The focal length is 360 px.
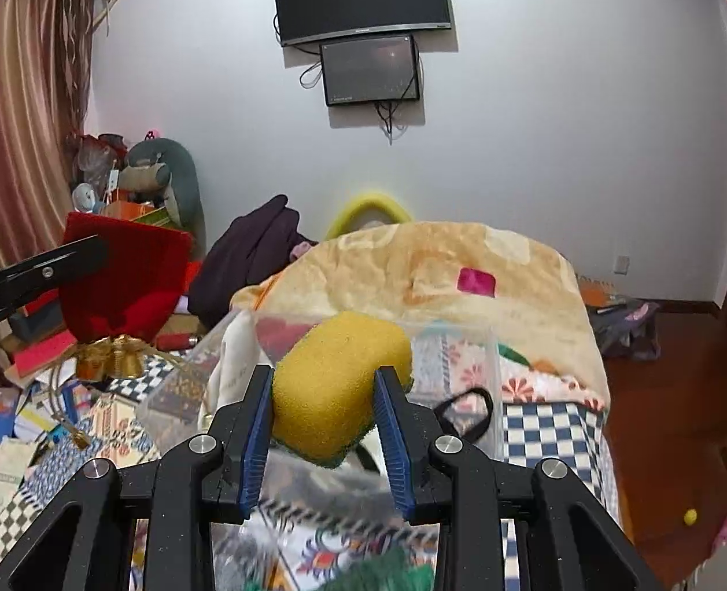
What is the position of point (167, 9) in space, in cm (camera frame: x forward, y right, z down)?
(123.0, -98.7, -154.2)

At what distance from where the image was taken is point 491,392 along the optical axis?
0.774ft

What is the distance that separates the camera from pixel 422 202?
5.097 ft

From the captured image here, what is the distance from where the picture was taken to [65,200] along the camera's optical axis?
52.43 inches

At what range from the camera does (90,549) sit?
3.7 cm

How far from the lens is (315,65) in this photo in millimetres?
1337

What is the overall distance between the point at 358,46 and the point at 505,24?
649 mm

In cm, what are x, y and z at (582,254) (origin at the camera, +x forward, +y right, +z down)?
(149.7, 107.0, -19.1)

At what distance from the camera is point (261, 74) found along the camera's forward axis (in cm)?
138.5

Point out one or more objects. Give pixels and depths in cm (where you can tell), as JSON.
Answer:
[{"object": "clear plastic box", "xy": [447, 347]}, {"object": "yellow sponge", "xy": [338, 382], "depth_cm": 11.6}]

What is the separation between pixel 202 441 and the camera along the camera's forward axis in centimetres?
7.4

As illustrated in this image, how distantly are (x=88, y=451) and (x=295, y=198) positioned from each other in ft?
5.014

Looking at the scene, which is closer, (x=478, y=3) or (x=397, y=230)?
(x=397, y=230)

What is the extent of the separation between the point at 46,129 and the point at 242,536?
2100 millimetres

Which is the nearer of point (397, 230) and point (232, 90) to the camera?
point (397, 230)

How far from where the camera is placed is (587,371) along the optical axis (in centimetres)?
50.6

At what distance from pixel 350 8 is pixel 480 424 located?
61.26 inches
